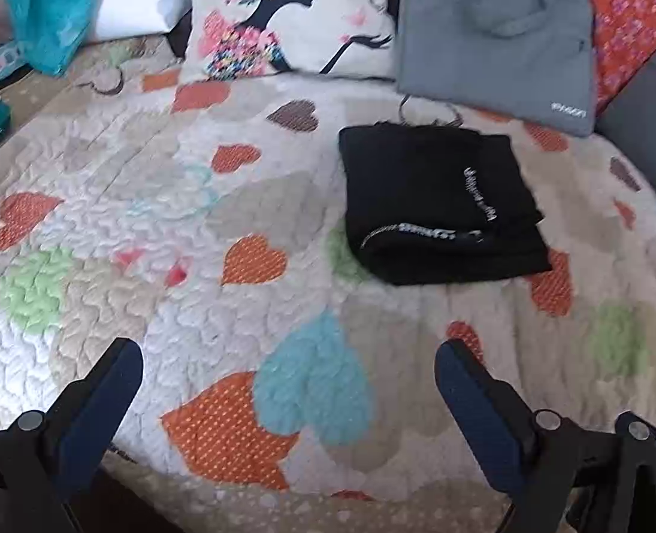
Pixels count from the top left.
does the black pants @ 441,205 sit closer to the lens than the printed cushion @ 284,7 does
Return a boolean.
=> true
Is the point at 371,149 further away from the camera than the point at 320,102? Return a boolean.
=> false
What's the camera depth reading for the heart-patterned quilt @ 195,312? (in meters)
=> About 0.269 m from the camera.
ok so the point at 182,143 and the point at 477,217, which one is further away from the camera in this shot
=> The point at 182,143, I'd say.
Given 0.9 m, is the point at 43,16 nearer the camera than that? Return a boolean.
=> true
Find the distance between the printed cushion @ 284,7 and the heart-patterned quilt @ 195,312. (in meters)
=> Straight line: 0.482 m.
